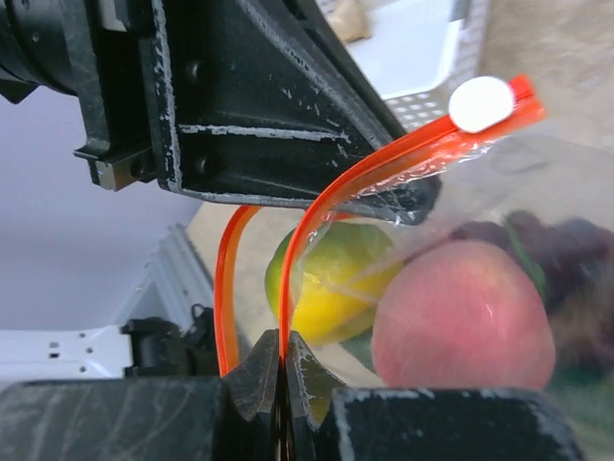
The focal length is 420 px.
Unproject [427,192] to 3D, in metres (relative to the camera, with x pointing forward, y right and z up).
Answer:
(0.126, 0.036, 0.011)

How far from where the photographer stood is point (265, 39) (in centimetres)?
11.7

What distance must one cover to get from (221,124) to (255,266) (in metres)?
0.431

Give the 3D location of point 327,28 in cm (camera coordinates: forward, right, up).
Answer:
(13.1, 0.6, 6.3)

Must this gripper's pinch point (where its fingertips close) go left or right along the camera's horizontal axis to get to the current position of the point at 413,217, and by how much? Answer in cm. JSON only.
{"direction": "right", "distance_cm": 4.2}

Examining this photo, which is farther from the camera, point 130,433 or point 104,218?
point 104,218

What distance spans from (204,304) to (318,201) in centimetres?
49.8

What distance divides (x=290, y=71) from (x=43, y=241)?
2.056ft

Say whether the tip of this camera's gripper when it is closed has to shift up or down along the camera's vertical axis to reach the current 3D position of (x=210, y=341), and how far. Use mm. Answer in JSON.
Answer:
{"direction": "down", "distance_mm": 108}

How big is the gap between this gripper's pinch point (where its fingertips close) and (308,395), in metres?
0.064

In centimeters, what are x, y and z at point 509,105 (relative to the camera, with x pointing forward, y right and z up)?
(11.0, 5.2, 3.2)

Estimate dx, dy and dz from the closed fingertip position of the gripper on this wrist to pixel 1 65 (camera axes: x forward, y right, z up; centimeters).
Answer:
(0.3, -10.4, 9.9)

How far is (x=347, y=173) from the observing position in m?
0.121

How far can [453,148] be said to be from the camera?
11.8 cm

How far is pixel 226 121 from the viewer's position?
12.9cm

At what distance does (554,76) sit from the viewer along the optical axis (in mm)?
376

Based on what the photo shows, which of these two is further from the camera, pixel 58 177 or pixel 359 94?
pixel 58 177

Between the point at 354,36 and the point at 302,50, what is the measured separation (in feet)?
1.552

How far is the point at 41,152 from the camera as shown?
1.766ft

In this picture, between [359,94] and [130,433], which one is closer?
[130,433]

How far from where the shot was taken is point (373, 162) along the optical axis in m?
0.121

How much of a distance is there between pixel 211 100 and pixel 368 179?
0.182 feet

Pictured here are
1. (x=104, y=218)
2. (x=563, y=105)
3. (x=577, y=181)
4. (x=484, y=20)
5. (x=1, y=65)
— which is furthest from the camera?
(x=104, y=218)

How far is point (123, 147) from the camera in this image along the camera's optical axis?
0.129 meters

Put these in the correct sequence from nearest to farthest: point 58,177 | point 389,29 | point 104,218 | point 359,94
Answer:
point 359,94, point 389,29, point 58,177, point 104,218

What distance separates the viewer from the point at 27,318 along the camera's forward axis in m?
0.655

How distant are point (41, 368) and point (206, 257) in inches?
12.02
